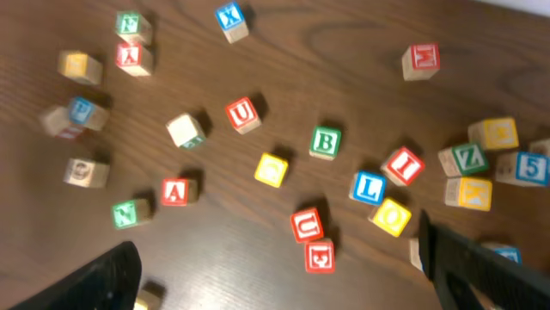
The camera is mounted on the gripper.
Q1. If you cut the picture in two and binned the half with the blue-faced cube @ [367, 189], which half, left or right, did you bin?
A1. right

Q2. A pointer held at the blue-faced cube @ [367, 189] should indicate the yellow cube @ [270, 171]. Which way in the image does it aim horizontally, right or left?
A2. left

